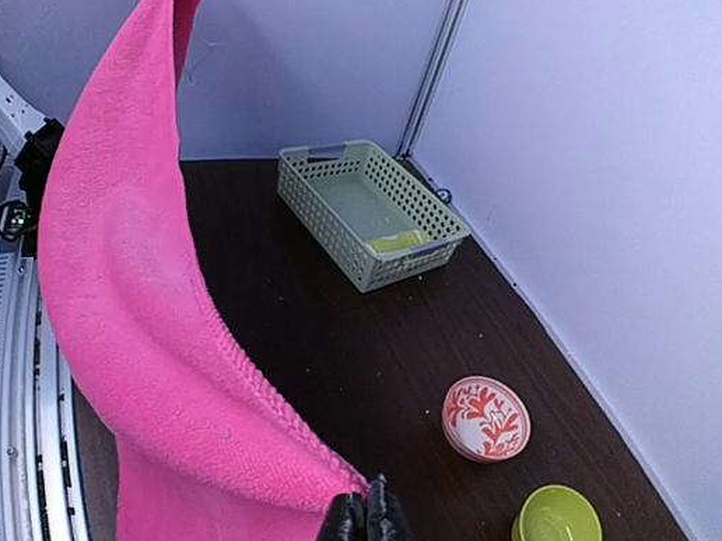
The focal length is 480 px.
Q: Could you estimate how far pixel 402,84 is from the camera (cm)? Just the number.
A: 99.9
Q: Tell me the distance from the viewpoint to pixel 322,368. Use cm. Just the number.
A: 58.7
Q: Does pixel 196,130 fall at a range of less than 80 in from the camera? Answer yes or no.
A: yes
